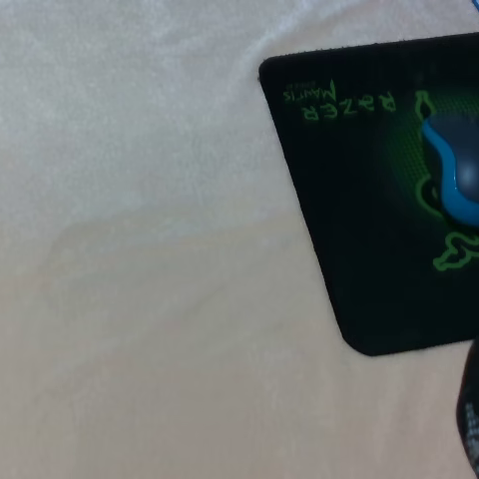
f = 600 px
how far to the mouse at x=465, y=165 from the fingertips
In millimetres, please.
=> About 325 mm from the mouse at x=465, y=165.
